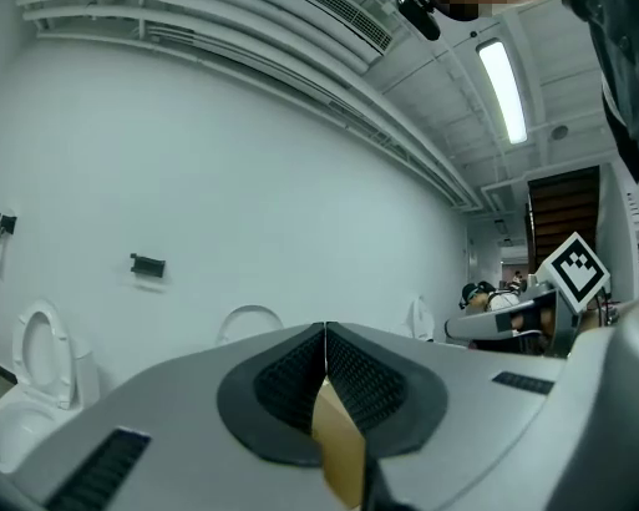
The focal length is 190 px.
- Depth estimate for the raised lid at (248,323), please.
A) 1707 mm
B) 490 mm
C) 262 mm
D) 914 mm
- D) 914 mm
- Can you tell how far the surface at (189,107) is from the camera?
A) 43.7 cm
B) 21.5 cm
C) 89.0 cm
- C) 89.0 cm
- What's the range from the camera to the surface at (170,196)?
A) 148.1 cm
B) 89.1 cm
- B) 89.1 cm
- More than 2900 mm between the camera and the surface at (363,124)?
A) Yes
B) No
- B) No
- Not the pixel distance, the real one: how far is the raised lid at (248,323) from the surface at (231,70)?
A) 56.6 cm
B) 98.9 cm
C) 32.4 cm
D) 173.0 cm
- D) 173.0 cm
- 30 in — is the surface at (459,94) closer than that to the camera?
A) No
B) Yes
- A) No
